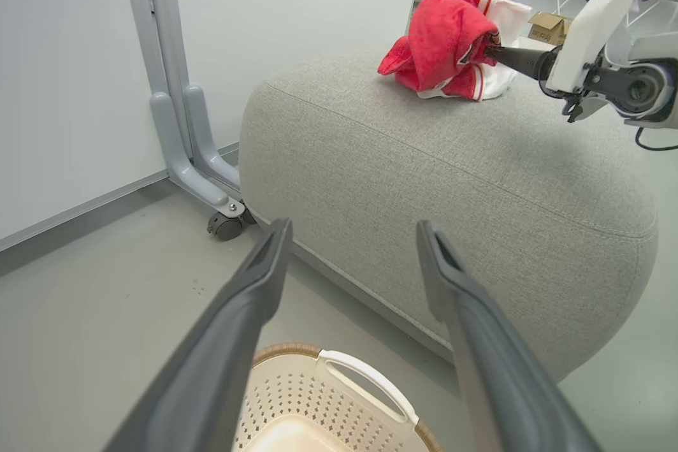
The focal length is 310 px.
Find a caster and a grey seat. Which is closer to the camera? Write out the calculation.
Caster: at (226, 227), depth ≈ 61.8 cm
Grey seat: at (446, 184), depth ≈ 32.8 cm
Comparison: 32.8 < 61.8
Answer: grey seat
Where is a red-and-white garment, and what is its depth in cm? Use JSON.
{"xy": [439, 44], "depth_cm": 32.9}
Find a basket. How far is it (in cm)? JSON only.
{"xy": [280, 400], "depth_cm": 37.6}
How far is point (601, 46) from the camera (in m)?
0.24
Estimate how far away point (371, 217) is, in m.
0.38
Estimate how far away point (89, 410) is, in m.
0.38
